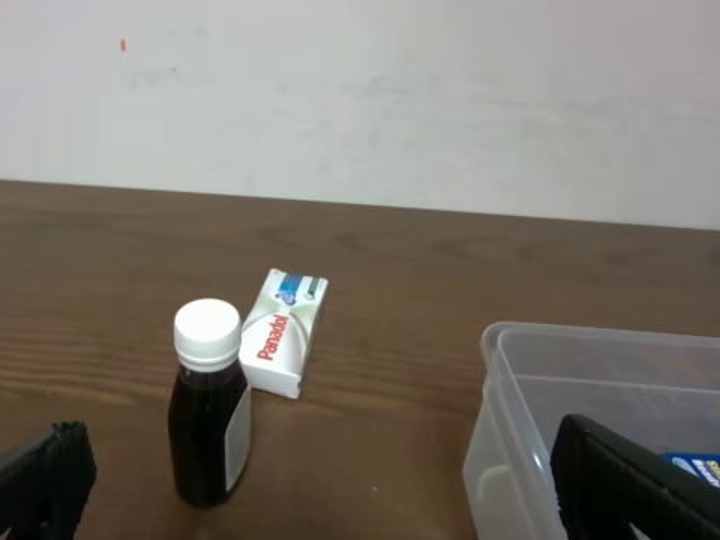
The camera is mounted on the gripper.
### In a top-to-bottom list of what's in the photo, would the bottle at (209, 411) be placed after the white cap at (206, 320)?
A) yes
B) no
A) yes

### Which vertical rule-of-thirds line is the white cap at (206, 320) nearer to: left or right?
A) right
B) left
B) left

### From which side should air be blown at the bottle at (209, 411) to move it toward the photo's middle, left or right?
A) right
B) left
B) left

